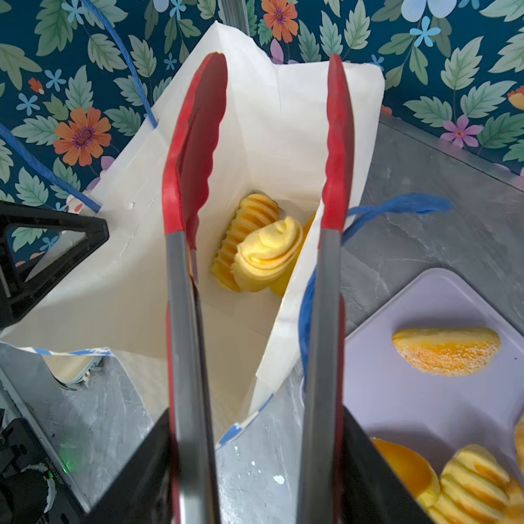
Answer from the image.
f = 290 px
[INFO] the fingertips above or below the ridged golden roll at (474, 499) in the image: above
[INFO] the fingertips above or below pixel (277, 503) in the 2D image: above
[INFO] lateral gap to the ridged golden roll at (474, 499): right 21.5 centimeters
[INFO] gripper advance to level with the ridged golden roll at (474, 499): 8.9 centimeters
